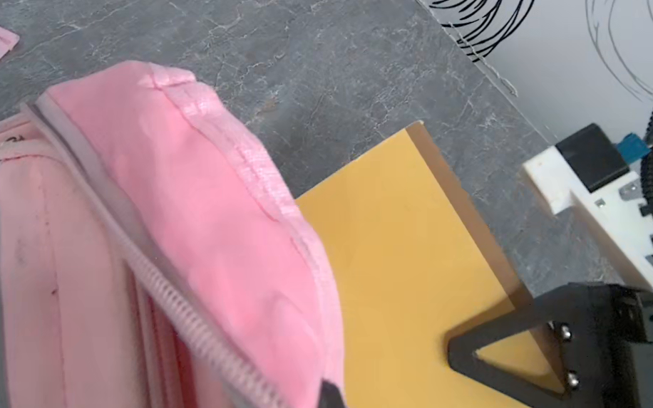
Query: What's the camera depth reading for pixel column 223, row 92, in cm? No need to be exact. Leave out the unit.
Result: 46
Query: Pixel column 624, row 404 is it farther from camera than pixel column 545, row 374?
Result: Nope.
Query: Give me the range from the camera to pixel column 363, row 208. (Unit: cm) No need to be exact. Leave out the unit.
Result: 31
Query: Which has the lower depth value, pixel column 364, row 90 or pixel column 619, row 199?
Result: pixel column 619, row 199
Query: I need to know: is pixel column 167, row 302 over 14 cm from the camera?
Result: Nope.
